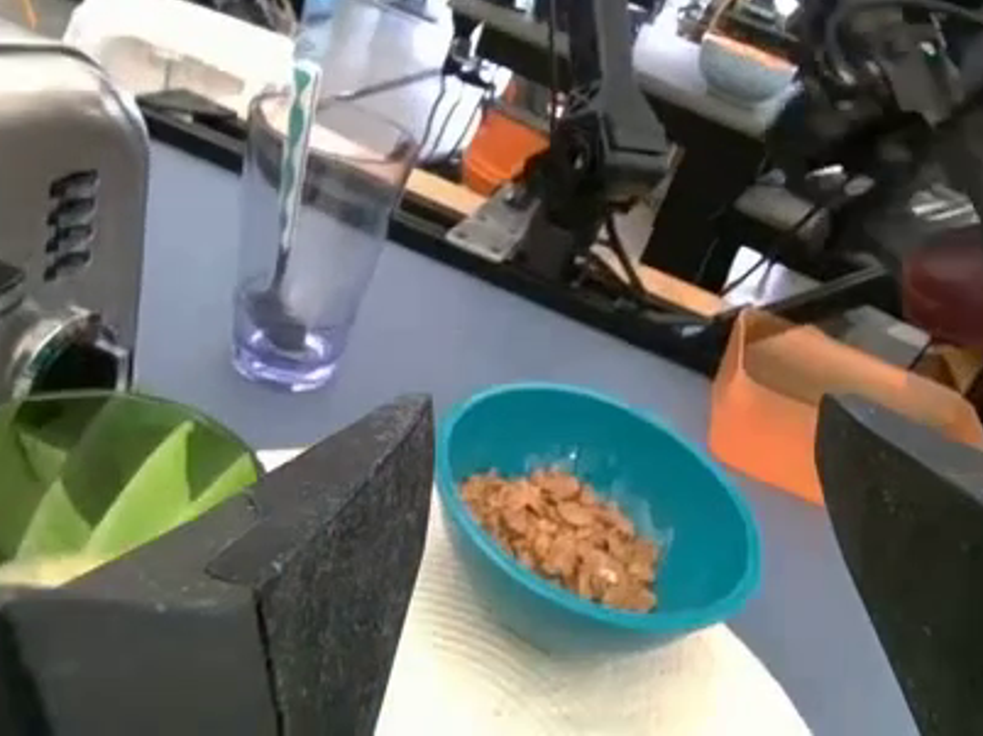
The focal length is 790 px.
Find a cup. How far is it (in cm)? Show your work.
Pixel: (301, 282)
Endpoints: (241, 224), (375, 262)
Span in pixels = sqrt((375 - 241)^2 + (262 - 224)^2) = 139 px
Real span: about 7.2 cm
Depth = focal length * real span / span in pixels = 790 * 7.2 / 139 = 40.9 cm
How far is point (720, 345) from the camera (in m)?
0.64
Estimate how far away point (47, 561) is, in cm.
24.1
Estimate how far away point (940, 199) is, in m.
0.41
